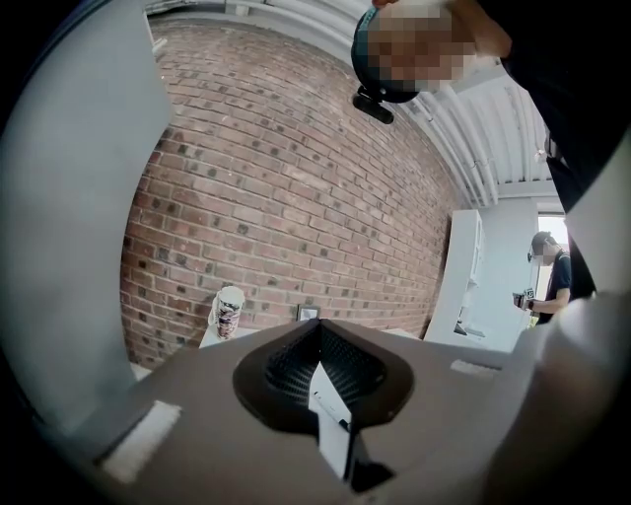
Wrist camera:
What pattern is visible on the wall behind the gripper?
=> The wall shows rows of reddish-brown bricks with scattered darker bricks and pale mortar lines.
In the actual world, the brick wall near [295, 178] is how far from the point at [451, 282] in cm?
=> 149.7 cm
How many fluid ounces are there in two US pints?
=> 32 fluid ounces.
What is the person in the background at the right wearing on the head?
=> A grey cap.
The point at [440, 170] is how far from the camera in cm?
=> 110.9 cm
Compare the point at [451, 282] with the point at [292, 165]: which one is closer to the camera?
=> The point at [292, 165]
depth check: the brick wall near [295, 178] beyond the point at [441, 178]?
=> No
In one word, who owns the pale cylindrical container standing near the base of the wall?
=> The photo cannot show who owns the container.
